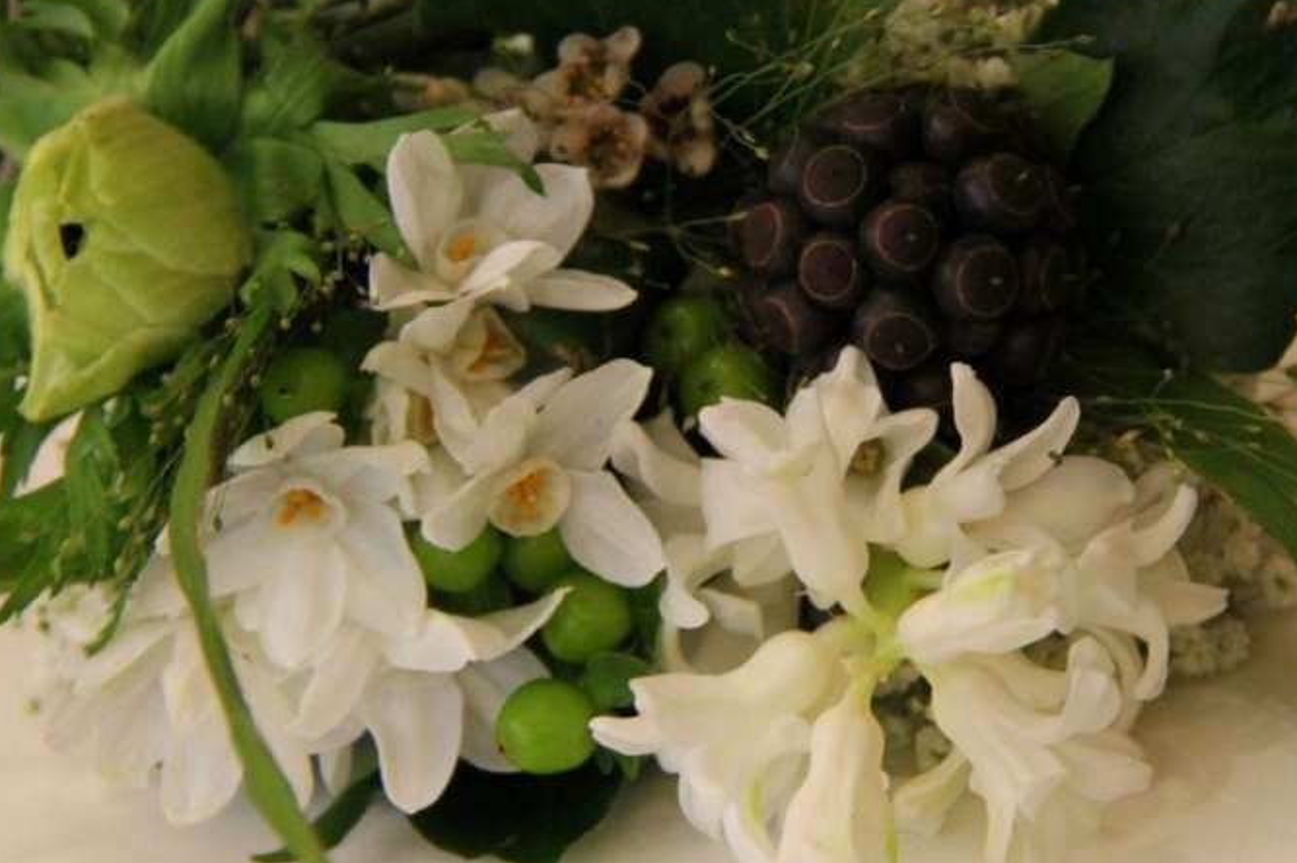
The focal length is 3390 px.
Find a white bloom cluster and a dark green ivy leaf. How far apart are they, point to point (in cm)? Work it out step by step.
White bloom cluster: at (358, 510), depth ≈ 40.6 cm
Dark green ivy leaf: at (1237, 154), depth ≈ 41.8 cm
Offset in the image plane ≈ 11.5 cm
Depth offset = 41.8 − 40.6 = 1.2 cm
Total distance = √(offset in the image plane² + depth offset²) = √(11.5² + 1.2²) = 11.6 cm
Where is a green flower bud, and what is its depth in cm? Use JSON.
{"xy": [117, 251], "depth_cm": 40.0}
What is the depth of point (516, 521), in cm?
40.6
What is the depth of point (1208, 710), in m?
0.424
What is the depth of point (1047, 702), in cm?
39.4
